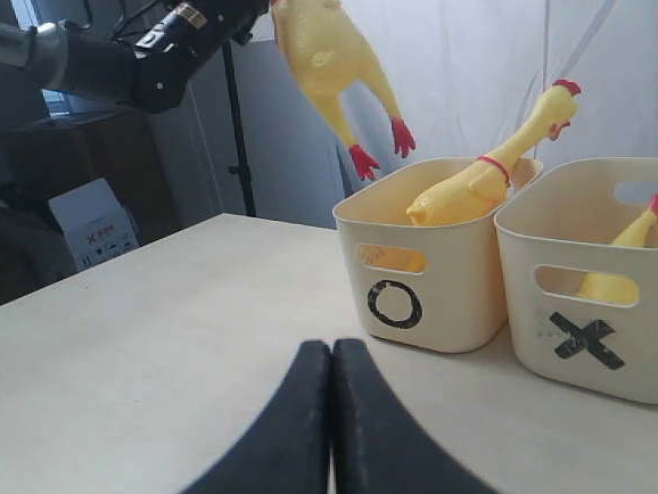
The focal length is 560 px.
- Give the 3D distance separating pixel x=49, y=326 and pixel x=271, y=140.
(A) 133.4 cm
(B) 85.4 cm
(C) 208.3 cm
(D) 54.6 cm
- (B)
- How far is pixel x=49, y=326 from where the picture was taken?
(A) 79.5 cm
(B) 116.6 cm
- (A)
- Tell me whether pixel x=271, y=140 is closer to the camera than pixel x=196, y=443.
(A) No
(B) Yes
- (A)
- depth from camera for pixel x=654, y=329
(A) 11.7 cm
(B) 22.2 cm
(C) 42.5 cm
(D) 6.1 cm
- (C)
